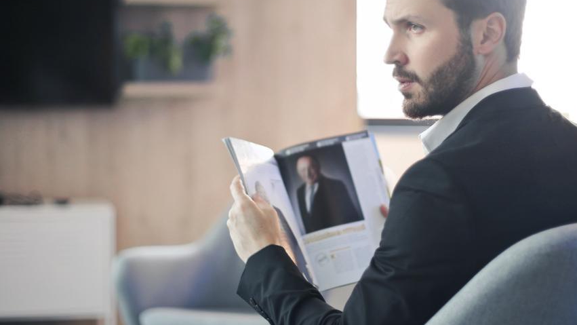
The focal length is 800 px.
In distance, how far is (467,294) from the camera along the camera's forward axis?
1018mm

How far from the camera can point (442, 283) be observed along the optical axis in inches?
41.5

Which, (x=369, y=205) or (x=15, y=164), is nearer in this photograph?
(x=369, y=205)

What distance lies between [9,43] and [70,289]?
3.84 feet

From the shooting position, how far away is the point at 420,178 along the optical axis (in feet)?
3.44

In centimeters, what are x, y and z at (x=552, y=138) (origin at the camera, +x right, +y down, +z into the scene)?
(38, -3, 114)

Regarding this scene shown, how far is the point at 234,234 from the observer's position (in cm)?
132

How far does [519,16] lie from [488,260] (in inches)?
16.4

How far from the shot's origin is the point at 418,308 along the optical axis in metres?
1.06

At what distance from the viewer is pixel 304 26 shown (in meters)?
4.08

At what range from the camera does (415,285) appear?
1047mm

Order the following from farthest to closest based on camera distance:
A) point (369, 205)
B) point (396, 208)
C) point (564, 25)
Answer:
point (564, 25)
point (369, 205)
point (396, 208)

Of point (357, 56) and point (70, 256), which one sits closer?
point (70, 256)

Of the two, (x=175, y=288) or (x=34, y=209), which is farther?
(x=34, y=209)

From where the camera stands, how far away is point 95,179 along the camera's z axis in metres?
3.92

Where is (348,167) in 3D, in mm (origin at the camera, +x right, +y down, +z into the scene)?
(119, 9, 1576)

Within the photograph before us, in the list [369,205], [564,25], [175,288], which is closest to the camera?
[369,205]

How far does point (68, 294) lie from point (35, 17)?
1.28m

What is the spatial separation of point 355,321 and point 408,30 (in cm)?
47

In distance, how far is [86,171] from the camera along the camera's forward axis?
391cm

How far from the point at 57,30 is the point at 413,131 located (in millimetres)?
1862

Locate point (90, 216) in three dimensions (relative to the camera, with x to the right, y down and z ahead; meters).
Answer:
(-0.88, 0.24, 3.55)

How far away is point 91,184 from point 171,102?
0.56 meters
